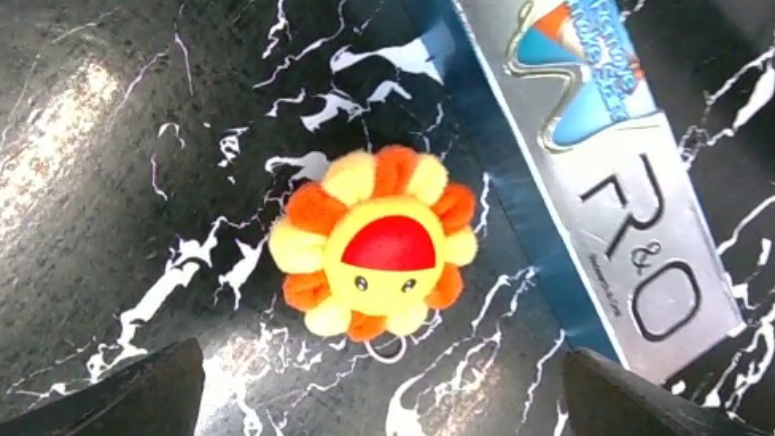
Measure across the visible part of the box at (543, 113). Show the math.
Real size ≈ 5.3 cm
Endpoints: (477, 147), (640, 66)
Apparent size = sqrt((640 - 477)^2 + (147 - 66)^2) = 182 px
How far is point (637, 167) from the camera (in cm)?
18.6
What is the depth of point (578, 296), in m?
0.201
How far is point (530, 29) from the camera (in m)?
0.167
